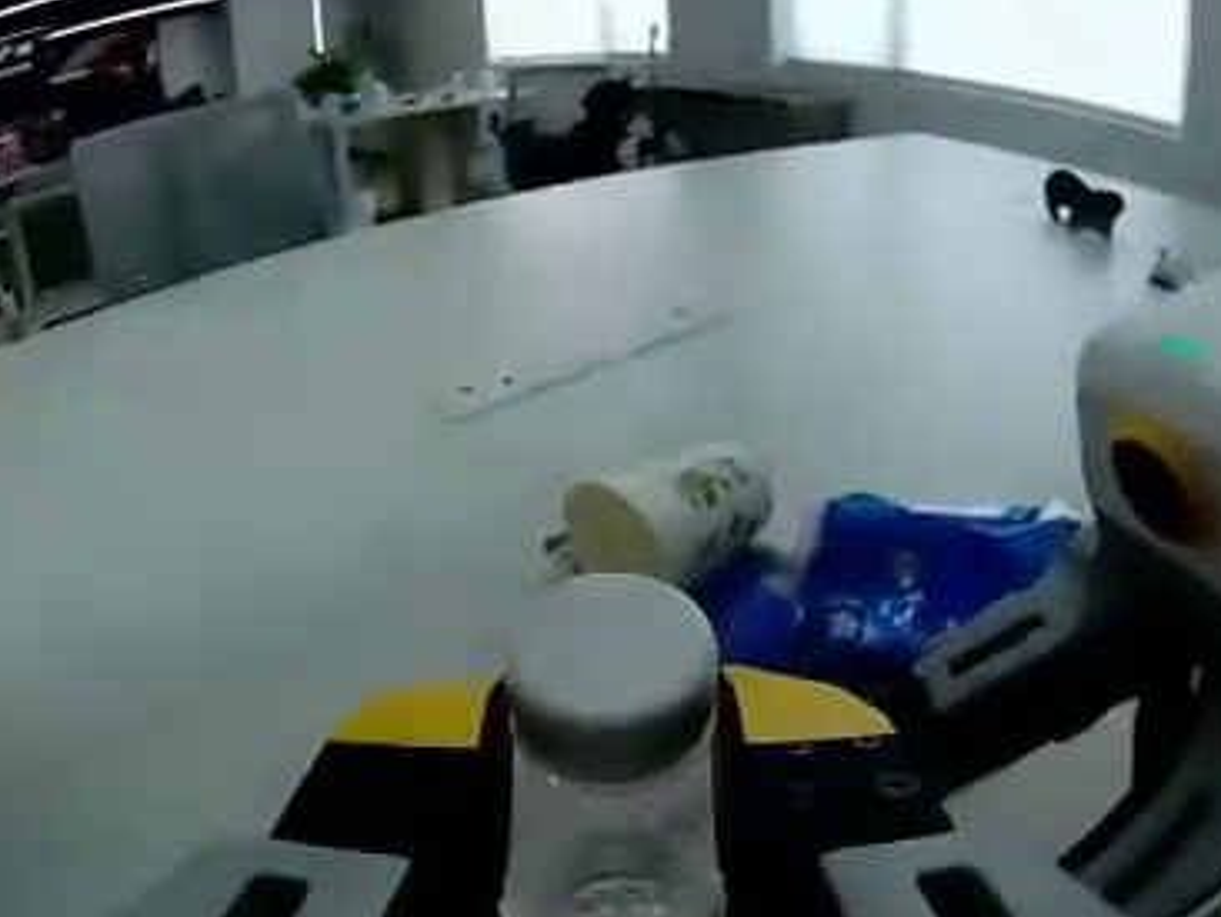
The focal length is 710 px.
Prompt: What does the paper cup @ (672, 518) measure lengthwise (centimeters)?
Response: I'd put the paper cup @ (672, 518) at 9.8 centimeters.

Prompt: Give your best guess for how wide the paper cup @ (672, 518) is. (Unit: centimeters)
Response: About 5.5 centimeters across.

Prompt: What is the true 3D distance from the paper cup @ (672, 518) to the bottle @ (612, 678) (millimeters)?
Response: Roughly 195 millimeters in a straight line.

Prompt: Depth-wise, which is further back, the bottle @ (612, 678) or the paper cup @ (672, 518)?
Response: The paper cup is the more distant one.

